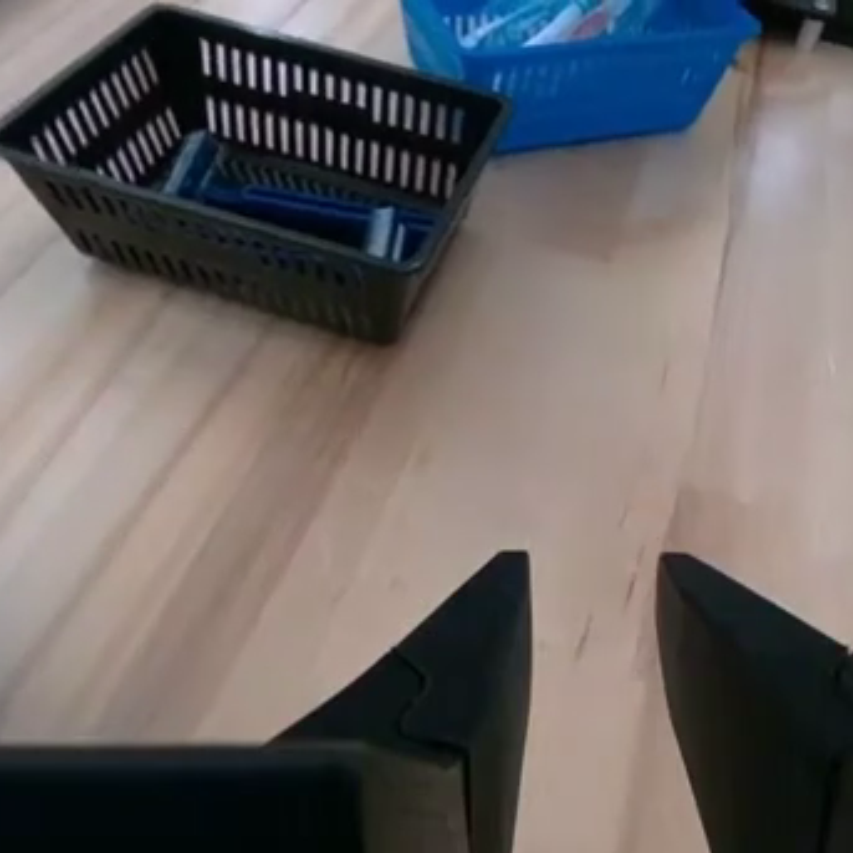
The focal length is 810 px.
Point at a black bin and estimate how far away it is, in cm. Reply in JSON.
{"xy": [336, 125], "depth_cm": 33.6}
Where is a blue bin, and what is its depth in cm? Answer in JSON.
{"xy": [620, 85], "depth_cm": 36.9}
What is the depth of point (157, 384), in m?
0.276
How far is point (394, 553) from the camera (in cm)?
24.9
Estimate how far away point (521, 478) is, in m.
0.272
